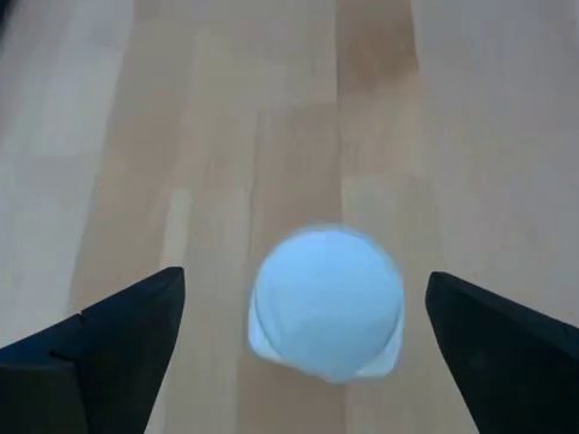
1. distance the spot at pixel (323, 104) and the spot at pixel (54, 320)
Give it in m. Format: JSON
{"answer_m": 0.188}
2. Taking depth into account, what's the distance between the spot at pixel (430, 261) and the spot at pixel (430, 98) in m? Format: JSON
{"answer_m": 0.097}
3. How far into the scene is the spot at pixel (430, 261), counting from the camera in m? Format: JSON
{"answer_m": 0.192}
